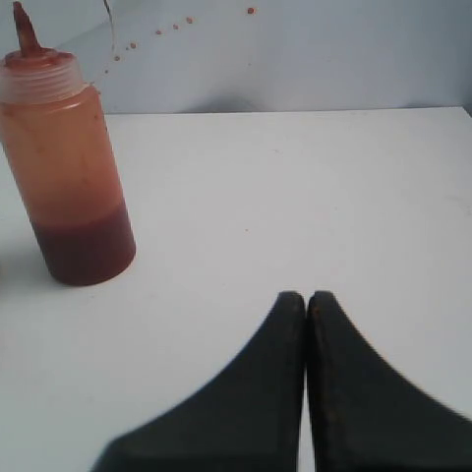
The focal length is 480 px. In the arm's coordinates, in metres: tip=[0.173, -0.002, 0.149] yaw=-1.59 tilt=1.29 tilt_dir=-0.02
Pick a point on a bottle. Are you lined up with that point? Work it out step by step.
Bottle: at (46, 113)
Spot straight below the gripper: below the picture
Offset right in the picture ≈ -0.175 m
Offset up in the picture ≈ 0.241 m
Picture right, in the arm's axes = (cos(yaw), sin(yaw)) = (cos(-1.59), sin(-1.59)) = (-0.019, -1.000)
Picture up, in the arm's axes = (-sin(yaw), cos(yaw)) = (1.000, -0.019)
Move = offset right × picture right + offset up × picture up = -0.175 × (-0.019, -1.000) + 0.241 × (1.000, -0.019) = (0.244, 0.170) m
New position = tip + move = (0.173, -0.002) + (0.244, 0.170) = (0.417, 0.168) m
Distance to move = √(0.244² + 0.170²) = 0.297 m
Lined up (within 0.02 m)? 0.297 ≥ 0.02, so no
